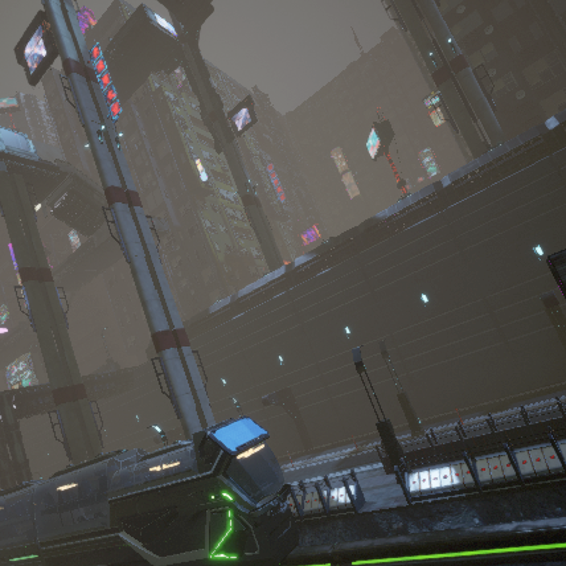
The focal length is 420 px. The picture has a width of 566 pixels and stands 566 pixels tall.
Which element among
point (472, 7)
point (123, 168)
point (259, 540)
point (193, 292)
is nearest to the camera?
point (259, 540)

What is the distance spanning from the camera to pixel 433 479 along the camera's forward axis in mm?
14448

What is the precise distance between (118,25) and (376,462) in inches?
2549

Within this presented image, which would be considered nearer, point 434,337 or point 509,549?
point 509,549

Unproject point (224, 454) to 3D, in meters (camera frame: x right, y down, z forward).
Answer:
(-2.09, 6.01, 14.18)

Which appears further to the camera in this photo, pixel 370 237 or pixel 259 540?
pixel 370 237

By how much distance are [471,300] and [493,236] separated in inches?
159

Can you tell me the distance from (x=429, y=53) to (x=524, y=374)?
2334 centimetres

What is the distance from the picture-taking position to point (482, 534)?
11.5 meters

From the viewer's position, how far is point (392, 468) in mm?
18500

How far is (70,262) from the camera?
4775 cm

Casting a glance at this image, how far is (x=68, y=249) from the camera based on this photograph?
66.0m

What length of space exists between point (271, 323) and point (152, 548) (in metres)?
20.1

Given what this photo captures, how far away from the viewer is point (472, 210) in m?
27.5

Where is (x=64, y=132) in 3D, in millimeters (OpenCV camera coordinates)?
(-33155, -22385, 63096)

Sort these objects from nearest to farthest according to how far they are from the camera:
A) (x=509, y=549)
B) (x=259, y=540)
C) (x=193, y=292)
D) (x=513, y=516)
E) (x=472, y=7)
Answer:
1. (x=509, y=549)
2. (x=513, y=516)
3. (x=259, y=540)
4. (x=472, y=7)
5. (x=193, y=292)

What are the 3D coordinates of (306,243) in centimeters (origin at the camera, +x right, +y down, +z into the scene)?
(380, -672, 7806)

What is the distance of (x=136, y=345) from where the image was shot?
5506 centimetres

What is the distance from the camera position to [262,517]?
1397cm

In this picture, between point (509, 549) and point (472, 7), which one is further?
point (472, 7)

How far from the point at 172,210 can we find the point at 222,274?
1076 centimetres

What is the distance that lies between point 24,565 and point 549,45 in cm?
4974

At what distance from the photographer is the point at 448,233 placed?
27.9 meters
